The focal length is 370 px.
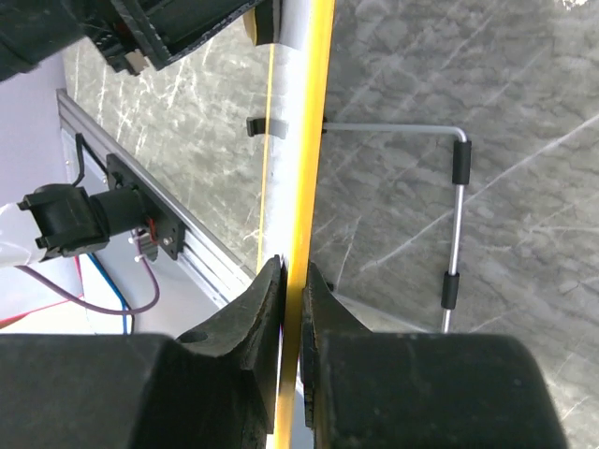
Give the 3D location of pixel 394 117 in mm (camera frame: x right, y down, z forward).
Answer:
(59, -71, 249)

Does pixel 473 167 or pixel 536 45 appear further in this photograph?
pixel 473 167

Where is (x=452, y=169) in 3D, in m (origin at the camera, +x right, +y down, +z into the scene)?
(0.093, -0.034, 0.235)

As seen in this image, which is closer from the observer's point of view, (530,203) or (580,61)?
(580,61)

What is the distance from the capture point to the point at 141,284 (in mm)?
654

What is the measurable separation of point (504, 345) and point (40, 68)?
0.783 m

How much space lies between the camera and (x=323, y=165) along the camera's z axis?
0.993 feet

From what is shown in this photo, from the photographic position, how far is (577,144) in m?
0.189

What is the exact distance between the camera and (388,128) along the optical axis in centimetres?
25.3

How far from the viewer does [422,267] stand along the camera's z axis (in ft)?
0.892

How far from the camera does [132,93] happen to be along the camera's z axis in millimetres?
472

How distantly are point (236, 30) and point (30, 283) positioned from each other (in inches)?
32.87

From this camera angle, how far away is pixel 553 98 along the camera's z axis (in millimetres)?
189

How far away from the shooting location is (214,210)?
43.2 centimetres

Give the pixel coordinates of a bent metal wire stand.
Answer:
(456,207)

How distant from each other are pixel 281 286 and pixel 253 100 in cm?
24.8

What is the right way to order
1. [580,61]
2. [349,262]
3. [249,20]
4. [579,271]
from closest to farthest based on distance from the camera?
1. [580,61]
2. [579,271]
3. [249,20]
4. [349,262]

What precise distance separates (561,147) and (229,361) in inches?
8.49
